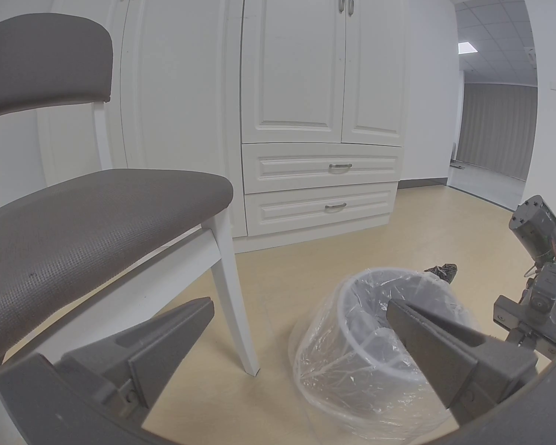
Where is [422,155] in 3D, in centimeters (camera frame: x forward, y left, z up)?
(153.2, -144.4, 65.9)

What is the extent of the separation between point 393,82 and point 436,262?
33.50 inches

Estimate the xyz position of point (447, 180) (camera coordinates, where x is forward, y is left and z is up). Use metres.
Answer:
(1.981, -2.304, 0.538)

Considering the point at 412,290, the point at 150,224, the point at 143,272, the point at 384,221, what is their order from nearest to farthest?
1. the point at 150,224
2. the point at 143,272
3. the point at 412,290
4. the point at 384,221

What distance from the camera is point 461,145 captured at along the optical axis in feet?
12.12

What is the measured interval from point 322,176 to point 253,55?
51.7cm

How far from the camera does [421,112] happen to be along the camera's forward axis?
51.37 inches

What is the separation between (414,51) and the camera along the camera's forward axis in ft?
3.37

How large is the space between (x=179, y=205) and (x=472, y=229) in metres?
1.51

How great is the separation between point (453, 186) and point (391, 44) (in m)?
2.10

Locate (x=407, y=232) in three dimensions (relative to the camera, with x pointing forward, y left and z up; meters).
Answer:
(0.915, -0.708, -0.065)

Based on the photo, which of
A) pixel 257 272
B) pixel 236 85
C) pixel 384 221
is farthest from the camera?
pixel 384 221

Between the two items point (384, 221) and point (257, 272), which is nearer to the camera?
point (257, 272)

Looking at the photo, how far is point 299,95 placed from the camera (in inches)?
23.44

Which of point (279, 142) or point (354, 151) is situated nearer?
point (279, 142)

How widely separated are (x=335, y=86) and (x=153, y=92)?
0.64m

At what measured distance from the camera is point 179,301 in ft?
1.95

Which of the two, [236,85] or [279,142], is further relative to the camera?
[279,142]

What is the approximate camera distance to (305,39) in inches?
19.68

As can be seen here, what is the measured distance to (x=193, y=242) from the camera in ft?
0.62

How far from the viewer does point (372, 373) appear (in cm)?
18.8

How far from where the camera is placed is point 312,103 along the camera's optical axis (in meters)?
0.62

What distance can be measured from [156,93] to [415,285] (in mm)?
867
